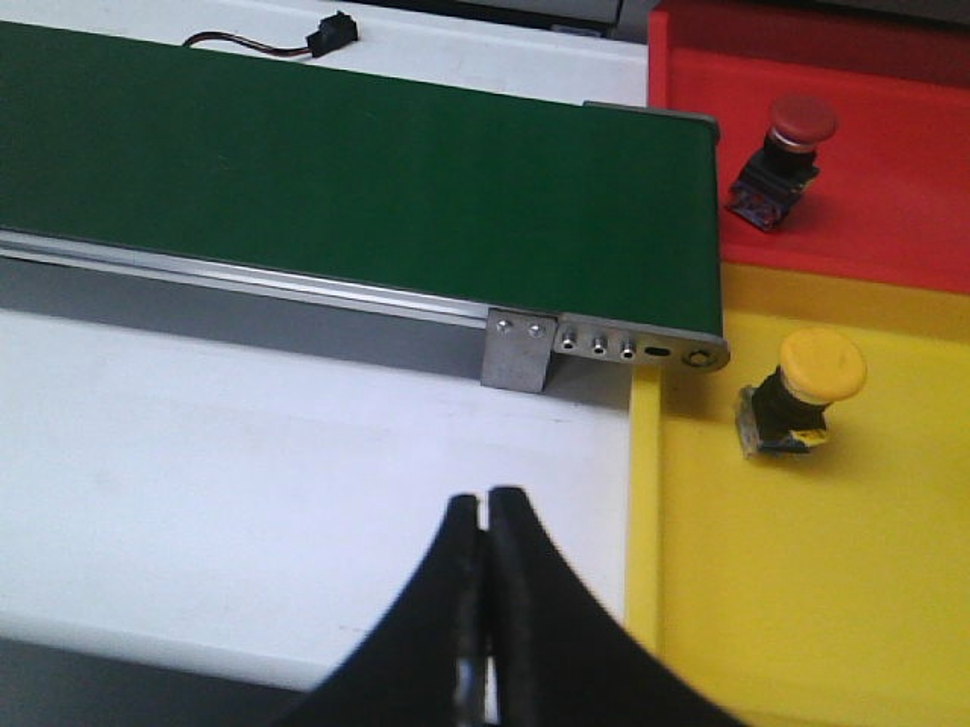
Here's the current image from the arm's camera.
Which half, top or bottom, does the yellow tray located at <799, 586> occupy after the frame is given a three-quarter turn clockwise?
top
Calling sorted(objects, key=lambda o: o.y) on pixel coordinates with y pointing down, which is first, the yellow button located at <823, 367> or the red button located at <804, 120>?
the red button
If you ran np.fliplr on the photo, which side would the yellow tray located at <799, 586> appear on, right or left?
left
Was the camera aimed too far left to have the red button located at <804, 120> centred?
yes
